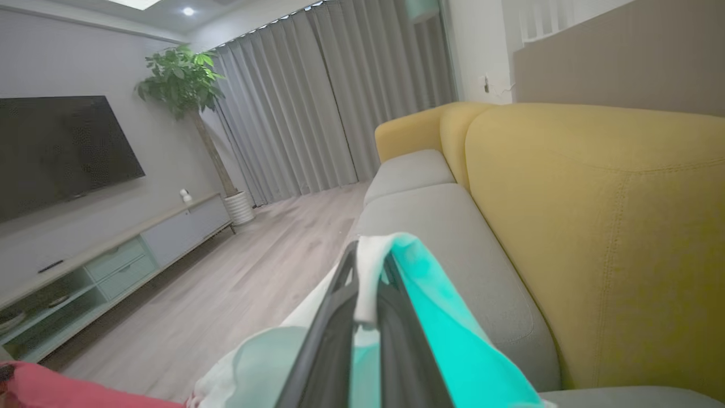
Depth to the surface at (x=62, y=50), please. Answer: 207 cm.
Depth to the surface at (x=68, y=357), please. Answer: 165 cm.
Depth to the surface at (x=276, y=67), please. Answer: 334 cm.
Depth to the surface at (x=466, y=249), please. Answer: 84 cm.
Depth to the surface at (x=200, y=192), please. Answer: 319 cm.
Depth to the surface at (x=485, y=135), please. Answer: 102 cm.
